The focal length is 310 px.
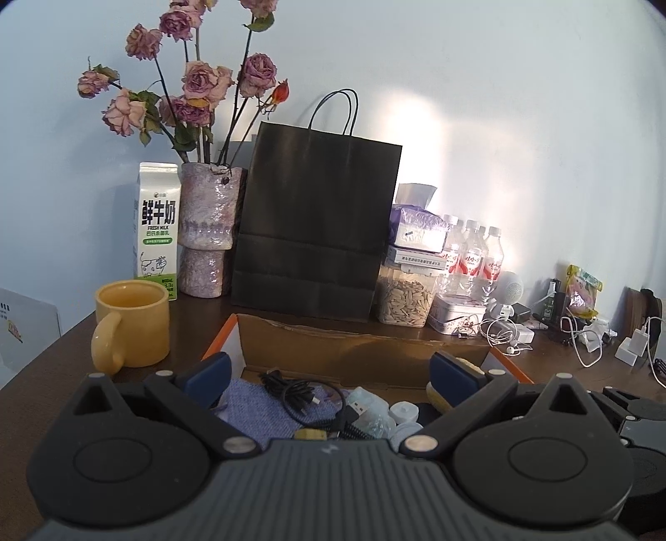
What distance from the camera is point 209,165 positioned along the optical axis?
458mm

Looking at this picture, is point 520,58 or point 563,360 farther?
point 520,58

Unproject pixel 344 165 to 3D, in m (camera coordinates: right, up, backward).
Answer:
(0.023, 0.190, -0.505)

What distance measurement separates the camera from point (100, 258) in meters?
0.592

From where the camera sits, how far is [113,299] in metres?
0.315

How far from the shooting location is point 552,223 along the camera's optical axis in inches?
26.92

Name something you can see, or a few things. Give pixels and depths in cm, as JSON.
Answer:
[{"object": "black bag", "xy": [316, 225], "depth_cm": 52.3}, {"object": "yellow mug", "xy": [131, 323], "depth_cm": 27.8}, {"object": "purple cloth", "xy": [267, 408], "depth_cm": 21.7}, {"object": "milk carton", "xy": [157, 233], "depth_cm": 44.1}, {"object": "vase", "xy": [208, 233], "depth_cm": 49.4}]

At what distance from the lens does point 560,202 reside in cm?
67.0

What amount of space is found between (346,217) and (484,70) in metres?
0.529

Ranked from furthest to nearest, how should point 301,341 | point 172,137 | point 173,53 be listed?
point 173,53
point 172,137
point 301,341

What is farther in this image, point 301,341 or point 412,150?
point 412,150

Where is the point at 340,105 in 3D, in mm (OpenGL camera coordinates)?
(20, 347, -560)

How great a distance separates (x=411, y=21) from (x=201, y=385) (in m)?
0.786

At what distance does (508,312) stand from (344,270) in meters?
0.445

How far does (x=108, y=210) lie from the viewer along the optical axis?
1.862ft

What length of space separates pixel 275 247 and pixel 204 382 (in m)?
0.432

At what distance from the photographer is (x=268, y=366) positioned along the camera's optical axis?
1.145ft

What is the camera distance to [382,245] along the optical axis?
53.2cm
